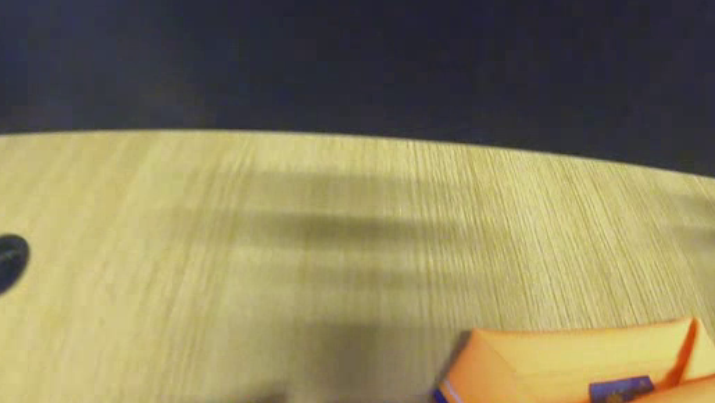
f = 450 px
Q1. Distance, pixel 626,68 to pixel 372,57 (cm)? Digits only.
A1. 16.7

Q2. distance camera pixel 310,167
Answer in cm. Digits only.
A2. 31.1

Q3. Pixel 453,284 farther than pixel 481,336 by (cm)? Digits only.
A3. 3.8

